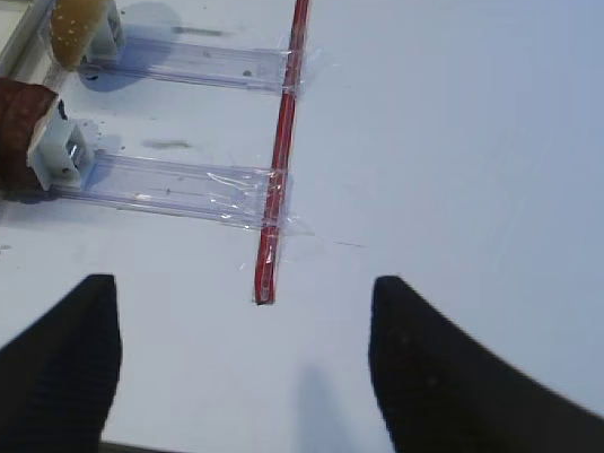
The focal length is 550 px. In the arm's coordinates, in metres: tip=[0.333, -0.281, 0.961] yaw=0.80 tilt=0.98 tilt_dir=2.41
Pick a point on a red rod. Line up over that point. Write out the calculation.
Red rod: pixel (291, 83)
Where the gripper would land: (265, 442)
Offset right in the picture ≈ 0.025 m
Offset up in the picture ≈ 0.233 m
Picture right, in the arm's axes = (cos(yaw), sin(yaw)) = (cos(0.80), sin(0.80)) = (0.697, 0.717)
Picture up, in the arm's axes = (-sin(yaw), cos(yaw)) = (-0.717, 0.697)
Move = offset right × picture right + offset up × picture up = 0.025 × (0.697, 0.717) + 0.233 × (-0.717, 0.697) = (-0.150, 0.180) m
Target = tip + move = (0.333, -0.281) + (-0.150, 0.180) = (0.183, -0.101) m
Length of the move = √((-0.150)² + 0.180²) = 0.234 m
Lined up before moving (within 0.02 m)? 0.234 ≥ 0.02, so no
